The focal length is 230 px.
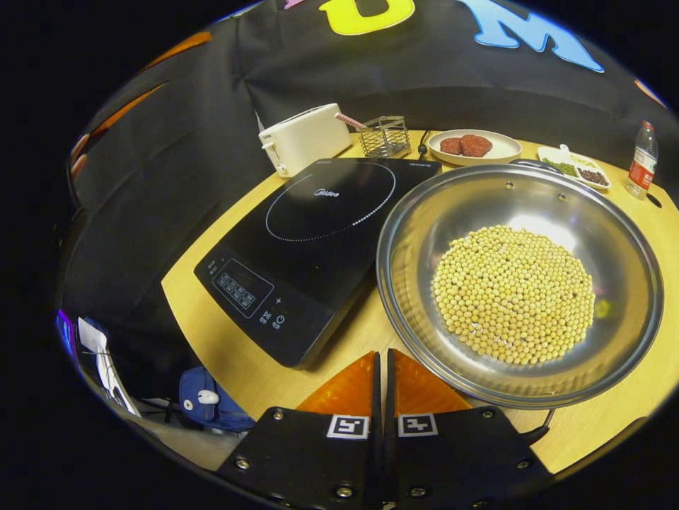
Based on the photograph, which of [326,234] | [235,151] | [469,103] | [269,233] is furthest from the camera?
[235,151]

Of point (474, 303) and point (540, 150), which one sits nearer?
point (474, 303)

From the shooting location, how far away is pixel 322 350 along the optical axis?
0.667 feet

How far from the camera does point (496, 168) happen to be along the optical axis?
0.20 metres

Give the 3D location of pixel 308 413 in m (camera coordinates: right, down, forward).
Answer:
(-0.016, 0.068, 0.067)

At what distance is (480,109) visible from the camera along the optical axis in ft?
1.27

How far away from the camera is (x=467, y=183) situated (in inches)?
8.25

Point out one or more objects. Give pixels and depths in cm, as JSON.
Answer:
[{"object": "pot", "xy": [519, 283], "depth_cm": 16.1}, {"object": "induction cooktop", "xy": [312, 244], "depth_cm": 24.6}]

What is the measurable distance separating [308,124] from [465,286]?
494 mm

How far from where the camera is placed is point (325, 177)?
1.184ft

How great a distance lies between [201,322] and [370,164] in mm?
382

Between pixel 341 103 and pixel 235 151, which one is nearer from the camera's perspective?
pixel 341 103

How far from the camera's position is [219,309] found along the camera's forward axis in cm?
28.2

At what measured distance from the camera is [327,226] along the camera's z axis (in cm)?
26.0

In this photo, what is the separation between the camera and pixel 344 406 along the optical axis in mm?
77

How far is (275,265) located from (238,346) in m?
0.12

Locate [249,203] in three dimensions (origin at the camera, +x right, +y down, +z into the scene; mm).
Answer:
(-222, -138, 509)

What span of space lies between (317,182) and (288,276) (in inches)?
8.04
